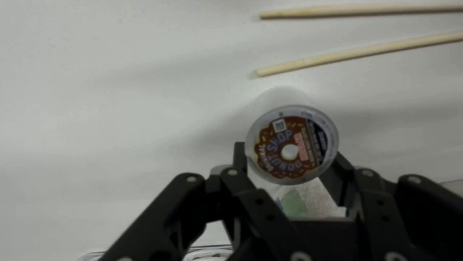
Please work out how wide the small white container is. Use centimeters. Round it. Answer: It's about 5 cm across.
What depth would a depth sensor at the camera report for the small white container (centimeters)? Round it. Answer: Roughly 14 cm.
